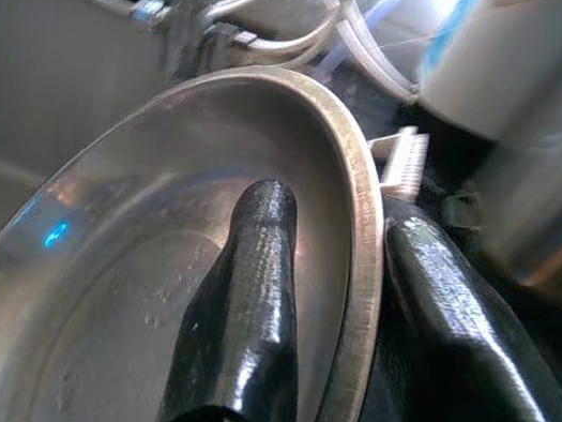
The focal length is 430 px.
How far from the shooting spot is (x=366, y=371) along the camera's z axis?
66 mm

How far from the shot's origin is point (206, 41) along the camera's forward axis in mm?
244

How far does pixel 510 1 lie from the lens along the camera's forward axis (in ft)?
0.784

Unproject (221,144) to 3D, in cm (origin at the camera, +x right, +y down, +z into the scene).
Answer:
(-2.5, -2.7, 17.4)

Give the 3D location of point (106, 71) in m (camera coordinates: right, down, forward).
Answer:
(-0.154, -0.123, 0.369)

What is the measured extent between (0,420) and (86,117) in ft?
0.980

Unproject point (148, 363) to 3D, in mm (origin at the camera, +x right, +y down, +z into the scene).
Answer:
(-46, 52, 147)

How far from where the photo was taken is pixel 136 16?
0.238 meters

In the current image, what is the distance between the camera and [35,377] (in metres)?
0.175

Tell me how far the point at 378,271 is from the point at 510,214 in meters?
0.172

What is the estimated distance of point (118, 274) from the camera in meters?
0.186

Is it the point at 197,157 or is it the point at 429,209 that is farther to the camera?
the point at 429,209

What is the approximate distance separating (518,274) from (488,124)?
0.112 m

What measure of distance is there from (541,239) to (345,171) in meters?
0.155

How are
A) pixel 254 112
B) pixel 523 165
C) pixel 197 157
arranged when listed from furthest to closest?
pixel 523 165 → pixel 197 157 → pixel 254 112

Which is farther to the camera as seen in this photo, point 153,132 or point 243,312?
point 153,132

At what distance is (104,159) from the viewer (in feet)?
0.672

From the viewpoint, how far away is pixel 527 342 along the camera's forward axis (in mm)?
61

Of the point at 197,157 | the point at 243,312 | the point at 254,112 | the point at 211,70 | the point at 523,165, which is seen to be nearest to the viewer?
the point at 243,312

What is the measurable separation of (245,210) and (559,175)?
0.173 metres

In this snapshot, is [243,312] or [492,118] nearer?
[243,312]

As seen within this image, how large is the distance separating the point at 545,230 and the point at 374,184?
0.504 ft

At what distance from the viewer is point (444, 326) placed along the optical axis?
61 mm
